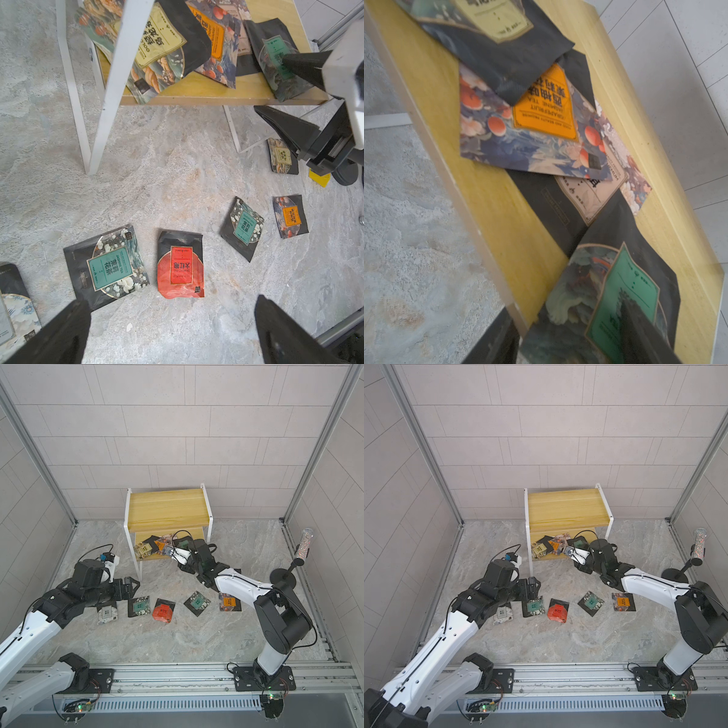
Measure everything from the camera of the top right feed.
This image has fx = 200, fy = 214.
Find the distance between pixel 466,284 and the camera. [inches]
8.5 in
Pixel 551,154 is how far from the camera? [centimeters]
10.3 cm
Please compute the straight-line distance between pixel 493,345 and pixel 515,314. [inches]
0.4 in
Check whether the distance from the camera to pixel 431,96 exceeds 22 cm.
No
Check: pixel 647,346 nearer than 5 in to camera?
Yes
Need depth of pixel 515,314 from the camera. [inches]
2.9 in
